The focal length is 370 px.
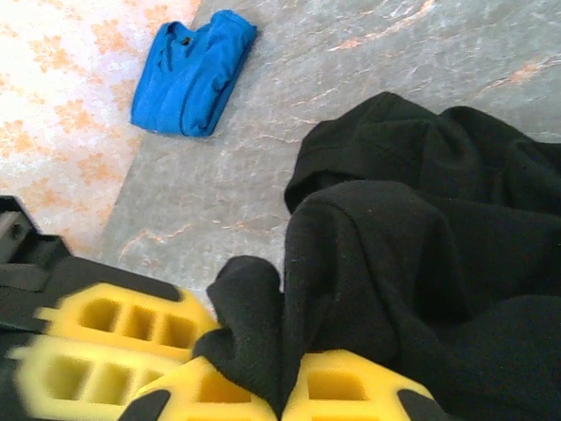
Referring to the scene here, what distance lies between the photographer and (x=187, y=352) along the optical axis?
109 millimetres

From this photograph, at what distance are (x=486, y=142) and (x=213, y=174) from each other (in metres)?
0.309

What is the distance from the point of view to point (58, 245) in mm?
139

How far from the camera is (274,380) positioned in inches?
2.58

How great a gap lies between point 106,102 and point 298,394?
0.673 m

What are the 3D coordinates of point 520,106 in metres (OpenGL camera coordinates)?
(0.153, 0.066, -0.232)

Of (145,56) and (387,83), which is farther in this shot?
(145,56)

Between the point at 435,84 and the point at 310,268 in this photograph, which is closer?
the point at 310,268

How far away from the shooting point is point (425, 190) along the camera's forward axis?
0.196m

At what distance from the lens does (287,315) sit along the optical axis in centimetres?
7.6

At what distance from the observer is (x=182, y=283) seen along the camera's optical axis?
1.390 feet

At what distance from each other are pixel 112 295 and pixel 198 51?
468 millimetres

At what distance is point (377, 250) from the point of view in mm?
96

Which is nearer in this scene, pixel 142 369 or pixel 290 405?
pixel 290 405

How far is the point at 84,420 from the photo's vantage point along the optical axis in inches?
3.51

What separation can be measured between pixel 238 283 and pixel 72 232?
65.8 centimetres

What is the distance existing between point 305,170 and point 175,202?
0.264 m

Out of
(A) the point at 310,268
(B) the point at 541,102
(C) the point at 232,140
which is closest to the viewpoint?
(A) the point at 310,268

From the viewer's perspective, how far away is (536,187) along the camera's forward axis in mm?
165

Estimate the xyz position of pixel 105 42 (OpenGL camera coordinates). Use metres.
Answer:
(-0.288, 0.275, -0.600)

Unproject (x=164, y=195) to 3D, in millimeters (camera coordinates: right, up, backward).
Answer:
(-161, 21, -512)

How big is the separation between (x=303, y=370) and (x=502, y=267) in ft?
0.390

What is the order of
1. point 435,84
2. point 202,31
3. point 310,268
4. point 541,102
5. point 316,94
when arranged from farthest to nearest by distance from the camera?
point 202,31, point 316,94, point 435,84, point 541,102, point 310,268
